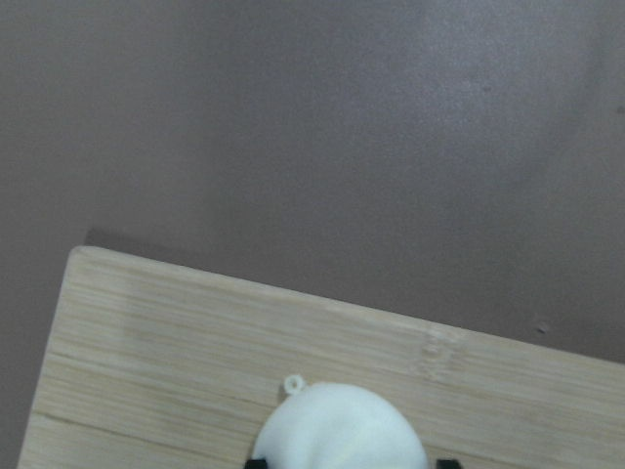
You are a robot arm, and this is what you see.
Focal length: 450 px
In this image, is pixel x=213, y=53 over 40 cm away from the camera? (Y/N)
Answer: N
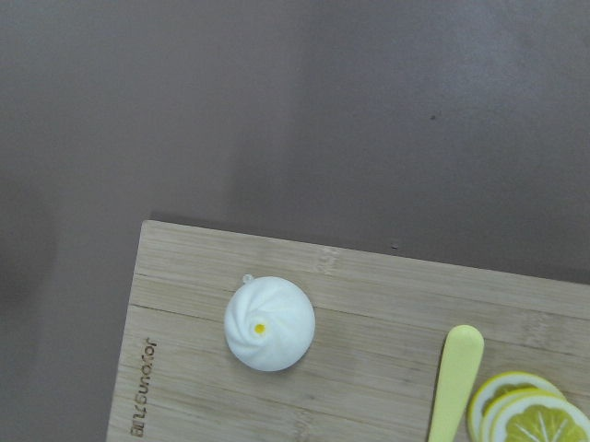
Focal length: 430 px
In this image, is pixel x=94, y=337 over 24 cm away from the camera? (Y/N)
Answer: Y
